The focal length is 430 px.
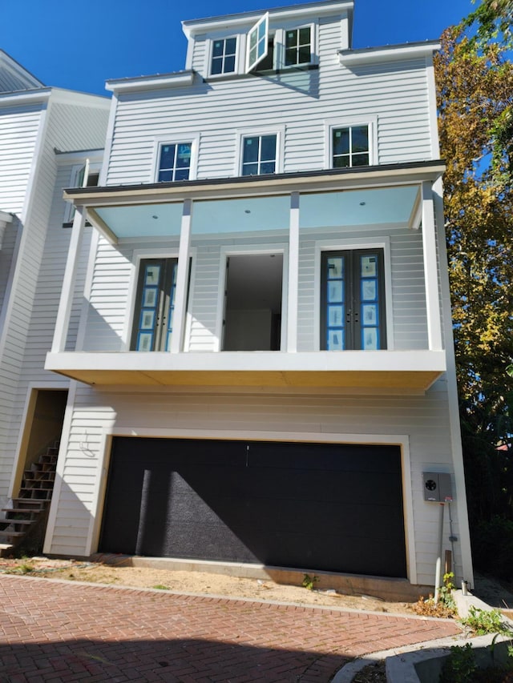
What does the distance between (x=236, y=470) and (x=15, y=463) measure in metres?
4.91

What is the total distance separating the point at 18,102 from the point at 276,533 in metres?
11.9

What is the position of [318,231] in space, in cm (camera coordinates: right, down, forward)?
(120, -212, 838)

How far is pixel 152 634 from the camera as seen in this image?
4219 millimetres

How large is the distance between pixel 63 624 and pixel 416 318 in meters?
6.56

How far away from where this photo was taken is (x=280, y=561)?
23.1 ft

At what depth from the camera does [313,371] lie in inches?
257

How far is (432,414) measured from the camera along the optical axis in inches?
278

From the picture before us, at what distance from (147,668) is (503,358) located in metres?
11.7

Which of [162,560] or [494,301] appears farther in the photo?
[494,301]

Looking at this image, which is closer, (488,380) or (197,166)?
(197,166)

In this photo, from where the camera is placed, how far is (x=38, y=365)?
962cm

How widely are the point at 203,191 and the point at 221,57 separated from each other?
4.83m

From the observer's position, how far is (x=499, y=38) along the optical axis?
417 inches

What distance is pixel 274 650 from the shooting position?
4.04 metres

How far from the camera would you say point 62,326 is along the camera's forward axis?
743 centimetres

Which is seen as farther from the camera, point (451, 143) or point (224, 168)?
point (451, 143)

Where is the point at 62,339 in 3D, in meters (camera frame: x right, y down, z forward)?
(-3.30, -0.03, 7.38)

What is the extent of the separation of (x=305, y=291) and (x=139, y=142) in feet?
17.5

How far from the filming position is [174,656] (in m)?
3.78

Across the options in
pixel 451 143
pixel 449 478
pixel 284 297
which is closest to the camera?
pixel 449 478

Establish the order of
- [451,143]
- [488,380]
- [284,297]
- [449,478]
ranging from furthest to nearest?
[451,143] > [488,380] > [284,297] > [449,478]

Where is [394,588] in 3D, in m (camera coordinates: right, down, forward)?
(2.03, 3.63, 6.38)
